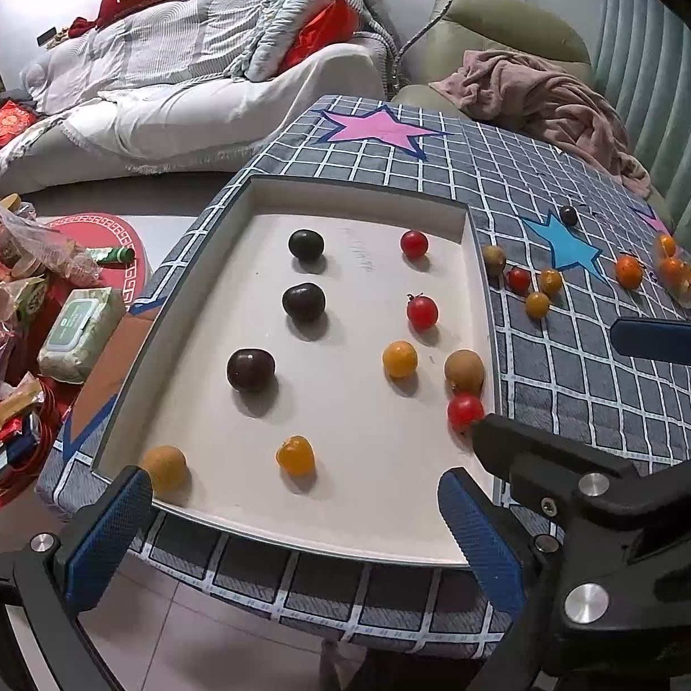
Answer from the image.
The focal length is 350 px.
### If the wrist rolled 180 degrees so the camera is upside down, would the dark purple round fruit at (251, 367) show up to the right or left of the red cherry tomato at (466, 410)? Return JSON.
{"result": "right"}

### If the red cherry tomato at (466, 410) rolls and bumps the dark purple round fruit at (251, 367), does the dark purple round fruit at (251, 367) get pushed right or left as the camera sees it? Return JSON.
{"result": "left"}

